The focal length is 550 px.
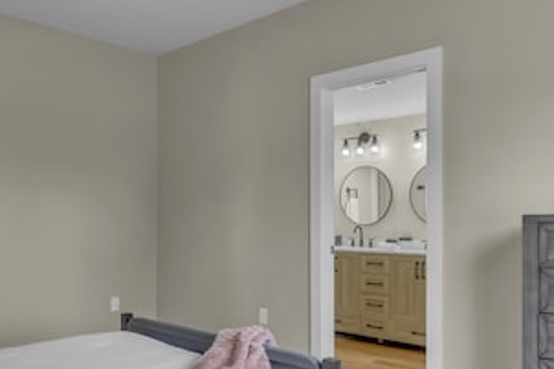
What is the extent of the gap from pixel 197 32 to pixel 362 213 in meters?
3.25

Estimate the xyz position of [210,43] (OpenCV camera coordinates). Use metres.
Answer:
(-0.57, -1.15, 4.68)

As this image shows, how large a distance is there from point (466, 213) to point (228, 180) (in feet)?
6.42

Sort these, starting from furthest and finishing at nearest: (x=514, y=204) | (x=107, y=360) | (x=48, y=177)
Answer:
(x=48, y=177) → (x=514, y=204) → (x=107, y=360)

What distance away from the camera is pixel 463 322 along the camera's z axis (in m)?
3.09

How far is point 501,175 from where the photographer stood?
3.04 meters

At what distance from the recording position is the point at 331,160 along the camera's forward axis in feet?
12.8

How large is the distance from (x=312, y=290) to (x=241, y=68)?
72.5 inches

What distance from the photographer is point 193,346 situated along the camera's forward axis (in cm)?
235

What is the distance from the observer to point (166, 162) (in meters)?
4.95

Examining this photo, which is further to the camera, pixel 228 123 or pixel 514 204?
pixel 228 123

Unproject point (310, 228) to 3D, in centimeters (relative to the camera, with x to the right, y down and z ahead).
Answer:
(23, 32, 386)

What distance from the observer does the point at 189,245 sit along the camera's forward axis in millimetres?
4657

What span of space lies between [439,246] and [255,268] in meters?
1.51

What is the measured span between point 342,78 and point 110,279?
2.52 meters

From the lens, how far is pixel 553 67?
2937mm

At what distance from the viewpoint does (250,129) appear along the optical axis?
4.34 m

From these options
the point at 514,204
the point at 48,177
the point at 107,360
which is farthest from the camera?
the point at 48,177

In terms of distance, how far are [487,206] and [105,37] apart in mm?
3275

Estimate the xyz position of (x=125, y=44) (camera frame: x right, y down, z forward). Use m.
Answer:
(-1.31, -1.18, 4.80)

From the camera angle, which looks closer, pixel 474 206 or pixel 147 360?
pixel 147 360

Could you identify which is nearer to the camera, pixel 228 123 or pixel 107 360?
pixel 107 360

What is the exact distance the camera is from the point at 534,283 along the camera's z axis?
8.00 ft
